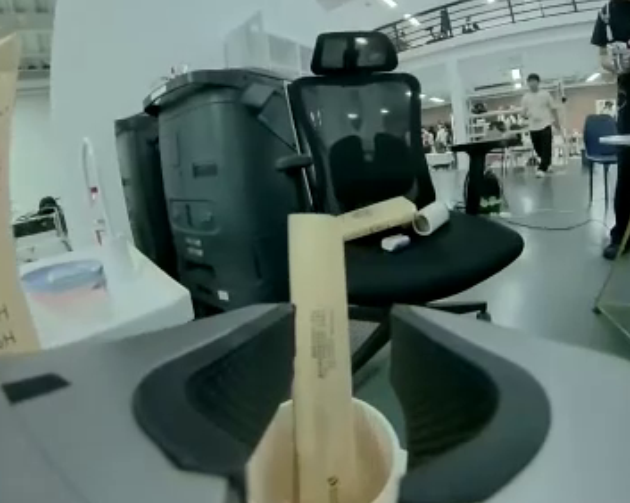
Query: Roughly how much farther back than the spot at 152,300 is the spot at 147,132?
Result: About 70.3 cm
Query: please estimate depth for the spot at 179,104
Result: About 80.4 cm
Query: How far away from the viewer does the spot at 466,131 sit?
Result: About 419.8 cm
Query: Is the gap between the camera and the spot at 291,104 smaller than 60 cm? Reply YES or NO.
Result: NO
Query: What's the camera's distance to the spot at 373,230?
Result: About 71.7 cm
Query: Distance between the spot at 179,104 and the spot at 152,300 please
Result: About 70.8 cm
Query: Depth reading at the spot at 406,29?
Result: About 442.7 cm
